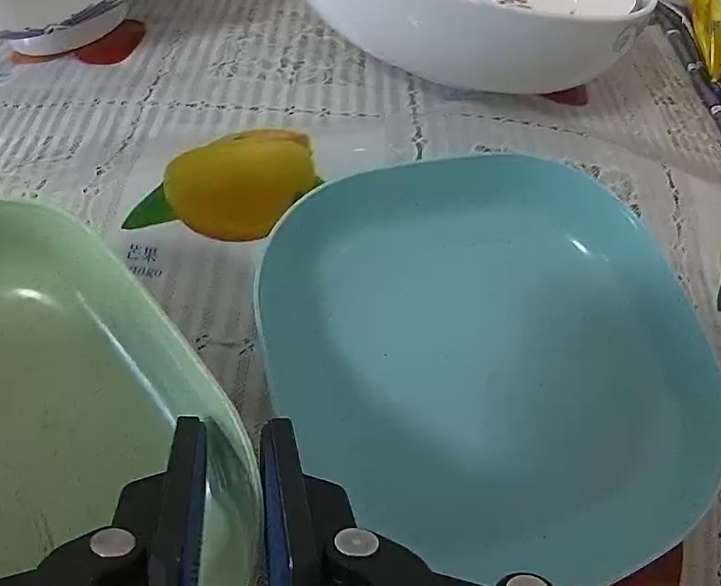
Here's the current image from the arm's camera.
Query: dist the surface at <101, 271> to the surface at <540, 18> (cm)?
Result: roughly 17.5 cm
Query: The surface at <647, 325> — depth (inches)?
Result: roughly 6.9 in
